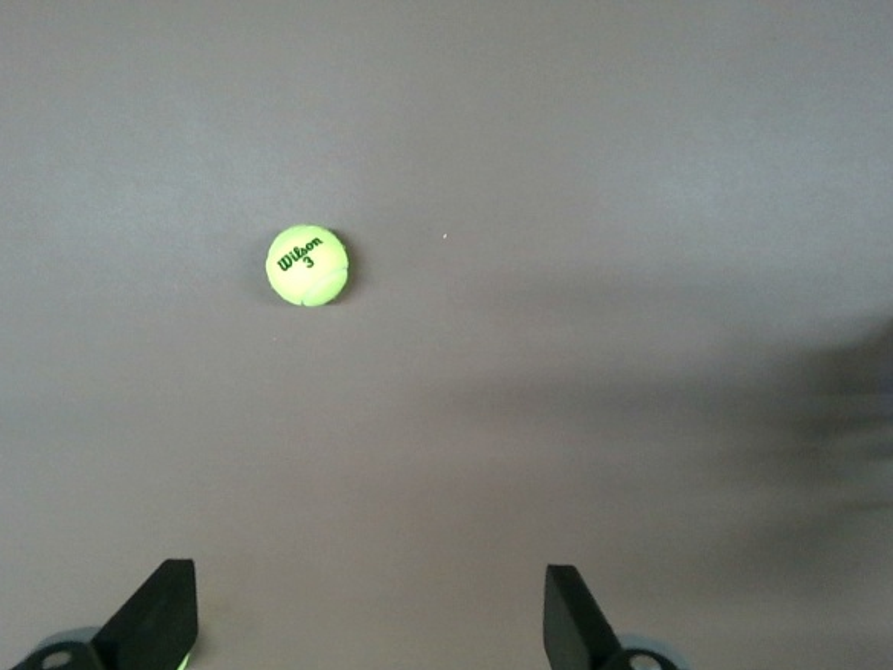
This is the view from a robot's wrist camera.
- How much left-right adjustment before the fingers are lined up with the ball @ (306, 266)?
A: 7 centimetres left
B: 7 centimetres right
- A
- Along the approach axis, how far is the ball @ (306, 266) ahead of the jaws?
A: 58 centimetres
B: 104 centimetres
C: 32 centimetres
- C
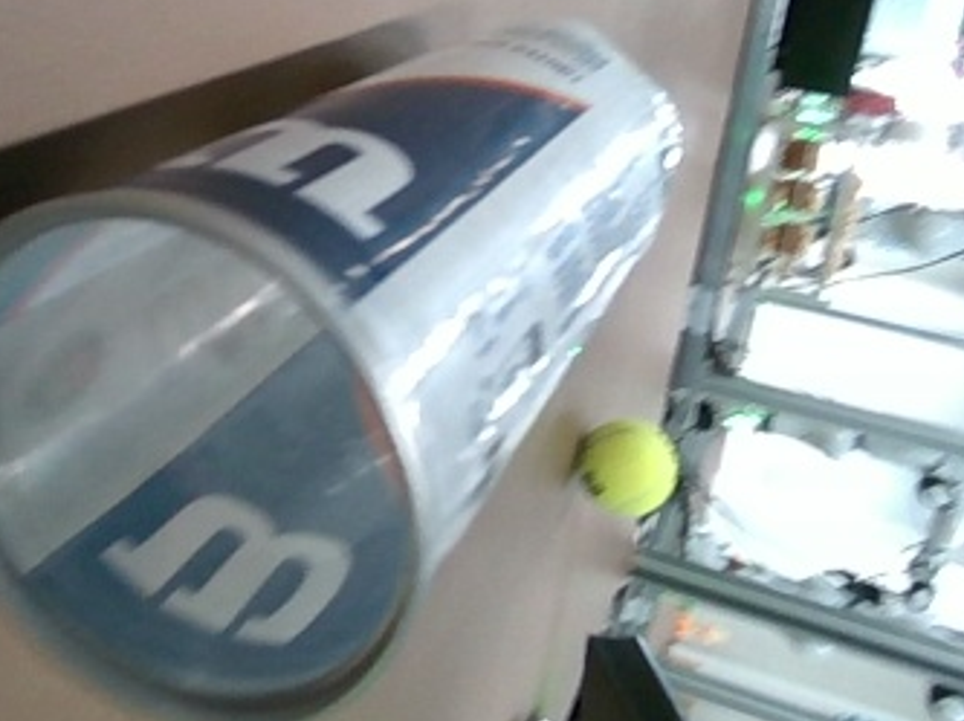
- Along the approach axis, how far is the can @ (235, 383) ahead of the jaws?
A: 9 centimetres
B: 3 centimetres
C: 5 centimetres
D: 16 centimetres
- B
